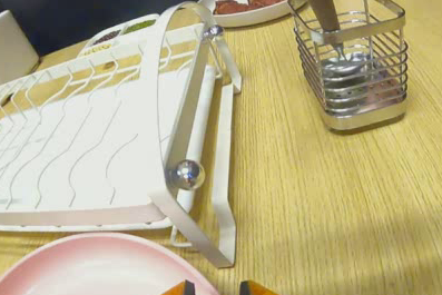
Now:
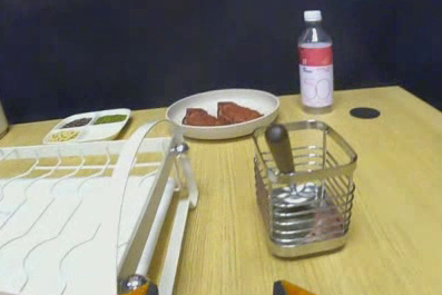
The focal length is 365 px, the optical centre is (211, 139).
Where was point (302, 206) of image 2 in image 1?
[353, 73]
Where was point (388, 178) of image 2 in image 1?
[437, 48]
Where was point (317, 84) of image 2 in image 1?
out of view
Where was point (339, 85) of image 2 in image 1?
out of view
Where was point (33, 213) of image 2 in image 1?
[75, 129]
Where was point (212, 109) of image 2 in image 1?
out of view
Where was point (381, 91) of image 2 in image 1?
out of view
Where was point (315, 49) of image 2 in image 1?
out of view
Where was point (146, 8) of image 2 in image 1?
out of view
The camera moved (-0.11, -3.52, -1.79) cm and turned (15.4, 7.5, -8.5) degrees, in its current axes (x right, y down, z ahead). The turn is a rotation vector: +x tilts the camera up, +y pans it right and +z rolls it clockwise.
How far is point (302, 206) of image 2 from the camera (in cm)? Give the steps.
Match in image 1: (353, 73)
Lens distortion: too large to triangulate
Depth ≈ 26.8 cm
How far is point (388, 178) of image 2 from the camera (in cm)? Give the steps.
Match in image 1: (437, 48)
Lens distortion: too large to triangulate
Depth ≈ 37.8 cm
